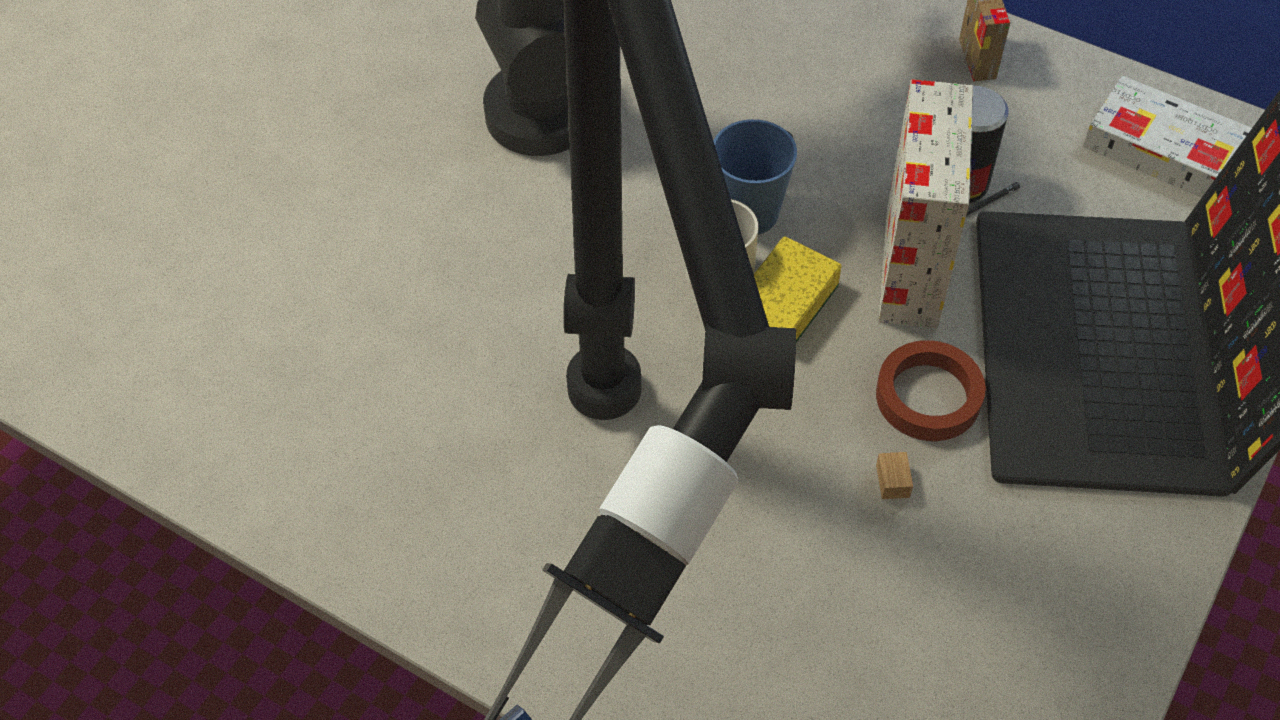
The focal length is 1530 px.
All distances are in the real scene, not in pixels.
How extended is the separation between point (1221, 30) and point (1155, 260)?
0.416 metres

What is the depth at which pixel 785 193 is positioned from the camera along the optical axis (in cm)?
162.8

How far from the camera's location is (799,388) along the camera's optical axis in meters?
1.543

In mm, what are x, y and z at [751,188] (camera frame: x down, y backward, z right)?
(-176, -1575, 115)

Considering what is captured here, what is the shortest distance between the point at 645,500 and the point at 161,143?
98.8cm

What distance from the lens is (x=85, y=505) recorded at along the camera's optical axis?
7.955 feet

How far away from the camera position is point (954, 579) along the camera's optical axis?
1420 mm

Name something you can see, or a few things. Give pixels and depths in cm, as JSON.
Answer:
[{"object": "cup", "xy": [757, 161], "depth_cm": 165.4}]

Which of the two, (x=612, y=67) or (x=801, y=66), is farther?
(x=801, y=66)

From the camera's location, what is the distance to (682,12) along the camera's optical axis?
185.5 cm

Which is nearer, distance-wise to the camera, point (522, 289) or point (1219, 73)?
point (522, 289)

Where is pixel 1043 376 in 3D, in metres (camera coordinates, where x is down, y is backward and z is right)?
(0.017, -1.533, 0.404)

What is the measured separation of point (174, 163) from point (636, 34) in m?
0.854

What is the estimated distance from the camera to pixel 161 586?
2.342 m

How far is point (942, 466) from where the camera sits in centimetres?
148.9

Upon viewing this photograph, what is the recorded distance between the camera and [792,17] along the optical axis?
1848 millimetres

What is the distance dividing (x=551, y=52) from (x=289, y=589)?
615mm

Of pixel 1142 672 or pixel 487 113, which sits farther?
pixel 487 113
